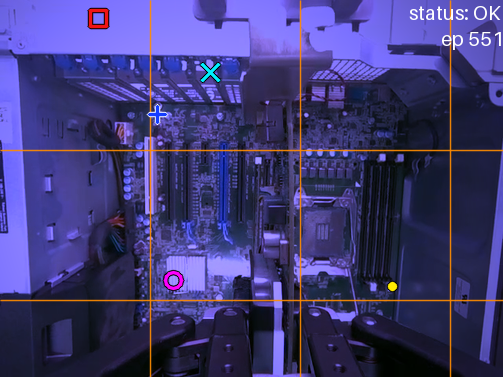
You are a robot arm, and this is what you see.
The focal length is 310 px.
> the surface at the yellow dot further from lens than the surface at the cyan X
yes
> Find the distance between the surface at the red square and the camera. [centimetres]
That's 35.1 cm.
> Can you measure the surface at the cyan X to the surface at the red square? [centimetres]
~21.2 cm
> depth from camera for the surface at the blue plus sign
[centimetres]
Roughly 34.7 cm.
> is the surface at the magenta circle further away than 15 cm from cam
yes
